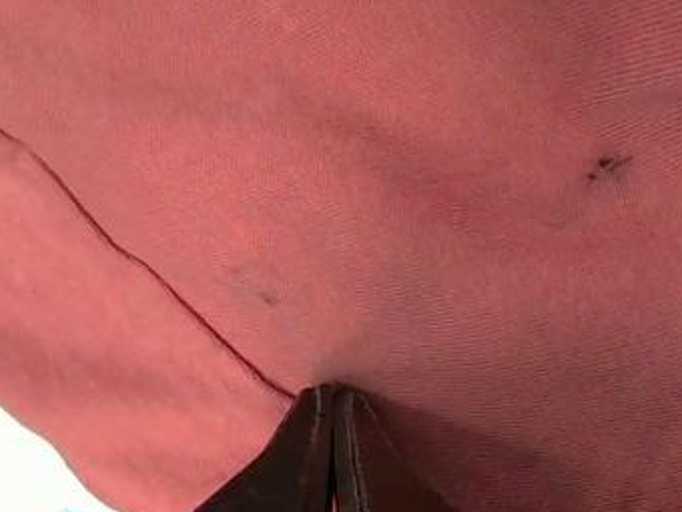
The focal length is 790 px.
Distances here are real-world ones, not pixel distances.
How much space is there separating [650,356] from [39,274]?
0.420 ft

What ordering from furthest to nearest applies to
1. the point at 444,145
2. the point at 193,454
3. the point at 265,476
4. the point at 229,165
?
1. the point at 193,454
2. the point at 229,165
3. the point at 444,145
4. the point at 265,476

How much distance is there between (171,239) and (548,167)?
7.3 centimetres

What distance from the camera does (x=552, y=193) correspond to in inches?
4.43

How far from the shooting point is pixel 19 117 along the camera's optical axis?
0.160 meters

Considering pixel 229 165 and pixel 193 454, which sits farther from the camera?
pixel 193 454

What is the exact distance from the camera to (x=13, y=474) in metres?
0.220

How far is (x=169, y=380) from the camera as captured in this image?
163mm

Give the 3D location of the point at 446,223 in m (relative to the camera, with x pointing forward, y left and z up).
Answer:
(0.121, -0.016, 0.005)

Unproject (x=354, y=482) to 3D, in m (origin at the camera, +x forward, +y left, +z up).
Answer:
(0.097, -0.002, -0.028)

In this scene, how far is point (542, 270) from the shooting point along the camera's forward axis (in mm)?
117

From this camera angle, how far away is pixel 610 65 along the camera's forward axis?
0.338 ft

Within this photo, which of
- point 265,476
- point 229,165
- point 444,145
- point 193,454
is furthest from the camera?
point 193,454

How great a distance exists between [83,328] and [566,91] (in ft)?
0.380

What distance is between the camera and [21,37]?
152mm

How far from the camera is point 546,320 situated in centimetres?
11.8

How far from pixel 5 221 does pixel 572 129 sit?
124 millimetres

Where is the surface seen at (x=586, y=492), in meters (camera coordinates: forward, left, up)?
(0.125, -0.040, -0.038)

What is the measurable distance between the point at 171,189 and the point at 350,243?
0.038 m

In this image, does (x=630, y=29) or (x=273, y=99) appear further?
(x=273, y=99)

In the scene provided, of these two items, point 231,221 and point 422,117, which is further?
point 231,221

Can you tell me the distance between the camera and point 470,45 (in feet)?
0.360

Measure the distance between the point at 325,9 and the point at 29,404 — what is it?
121mm
